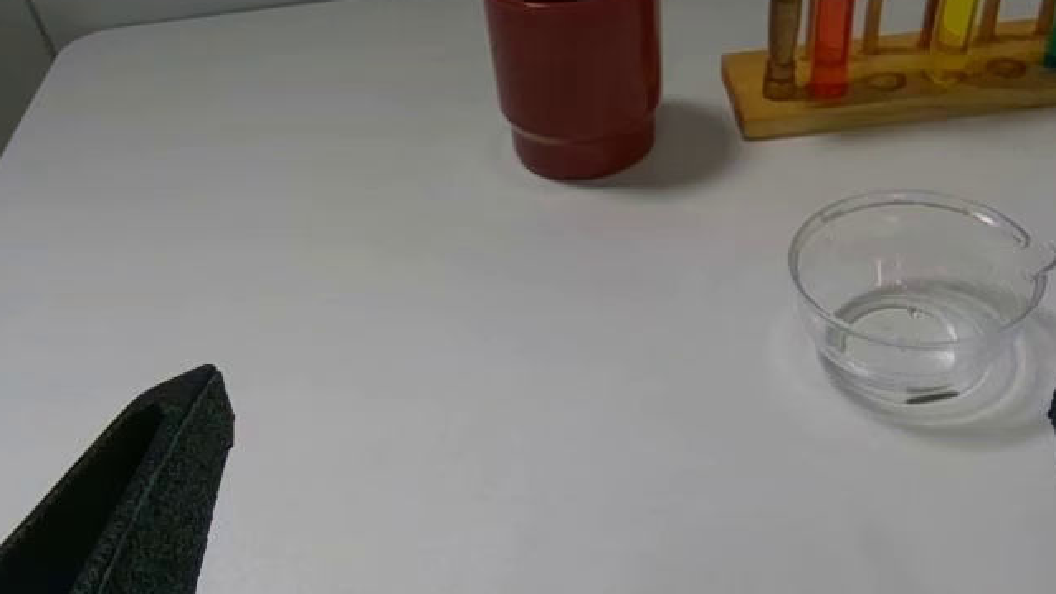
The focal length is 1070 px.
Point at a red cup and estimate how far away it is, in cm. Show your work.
Position in the image: (557, 110)
Edges: (493, 53), (658, 53)
Apparent size = 658 - 493 = 165 px
Physical size: about 7.2 cm
Distance = focal length * physical size / apparent size = 1070 * 7.2 / 165 = 46.7 cm
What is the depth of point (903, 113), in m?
0.502
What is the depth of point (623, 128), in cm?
48.2
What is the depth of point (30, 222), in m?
0.526
